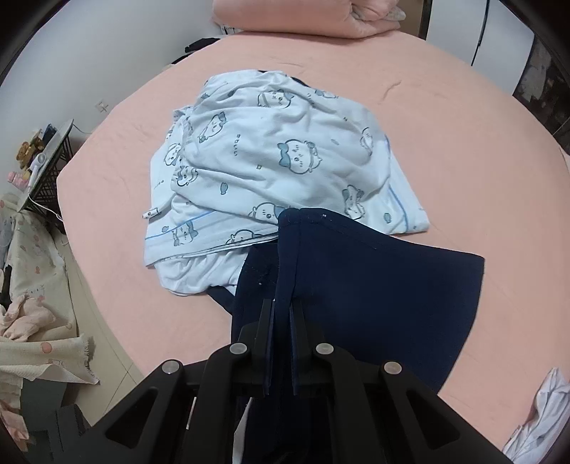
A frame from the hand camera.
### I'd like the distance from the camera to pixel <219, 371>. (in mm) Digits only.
60

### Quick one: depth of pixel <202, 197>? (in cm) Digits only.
20.1

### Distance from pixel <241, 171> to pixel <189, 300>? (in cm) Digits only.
13.6

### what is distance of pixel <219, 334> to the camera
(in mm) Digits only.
186

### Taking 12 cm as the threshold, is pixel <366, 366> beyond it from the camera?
No

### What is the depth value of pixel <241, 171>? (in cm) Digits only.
19.2

